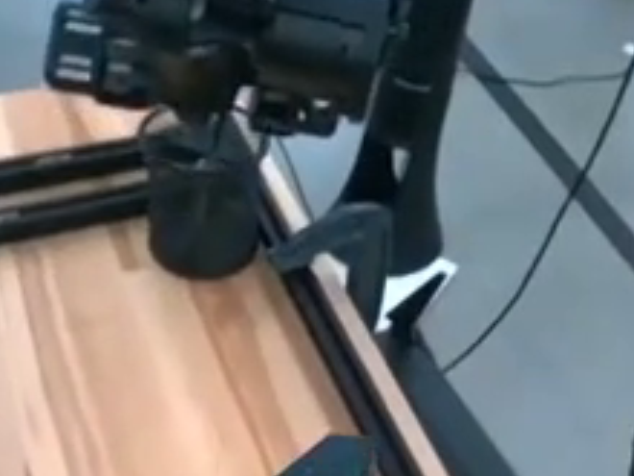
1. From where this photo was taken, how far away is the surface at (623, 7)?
9 ft
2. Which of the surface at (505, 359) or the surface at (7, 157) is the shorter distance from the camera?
the surface at (7, 157)
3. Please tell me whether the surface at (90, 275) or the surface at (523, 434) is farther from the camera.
the surface at (523, 434)
